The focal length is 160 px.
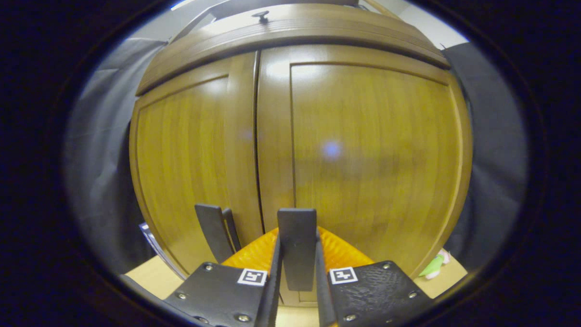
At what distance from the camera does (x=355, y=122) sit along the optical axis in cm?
12.4

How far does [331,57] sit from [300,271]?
9.08 inches

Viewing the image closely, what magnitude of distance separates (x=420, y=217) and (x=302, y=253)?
5.78 inches

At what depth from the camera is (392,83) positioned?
0.111 meters

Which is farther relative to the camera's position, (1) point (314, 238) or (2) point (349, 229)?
(2) point (349, 229)

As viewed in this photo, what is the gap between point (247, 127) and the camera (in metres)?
0.137

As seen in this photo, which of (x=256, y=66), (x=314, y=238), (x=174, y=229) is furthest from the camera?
(x=174, y=229)

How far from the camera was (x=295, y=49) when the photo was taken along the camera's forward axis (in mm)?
121

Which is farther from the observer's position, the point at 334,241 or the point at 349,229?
the point at 349,229

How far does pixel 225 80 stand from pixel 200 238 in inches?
9.29

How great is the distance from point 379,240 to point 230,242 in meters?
0.163

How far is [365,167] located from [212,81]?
19.6cm

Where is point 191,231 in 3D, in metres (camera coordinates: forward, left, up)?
(0.174, 0.148, -0.114)

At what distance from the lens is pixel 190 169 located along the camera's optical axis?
0.517ft

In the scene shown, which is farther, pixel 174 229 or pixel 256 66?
pixel 174 229

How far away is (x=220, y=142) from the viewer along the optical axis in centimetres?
14.6

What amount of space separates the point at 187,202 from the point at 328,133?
19.3 cm

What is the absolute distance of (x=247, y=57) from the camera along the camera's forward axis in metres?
0.128

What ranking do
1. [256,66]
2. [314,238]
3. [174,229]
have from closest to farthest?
1. [314,238]
2. [256,66]
3. [174,229]

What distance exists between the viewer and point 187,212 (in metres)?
0.169

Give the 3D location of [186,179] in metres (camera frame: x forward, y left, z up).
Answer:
(0.161, 0.130, -0.022)

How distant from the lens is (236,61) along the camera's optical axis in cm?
13.0

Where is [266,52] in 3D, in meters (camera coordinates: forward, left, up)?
(0.125, 0.028, 0.137)
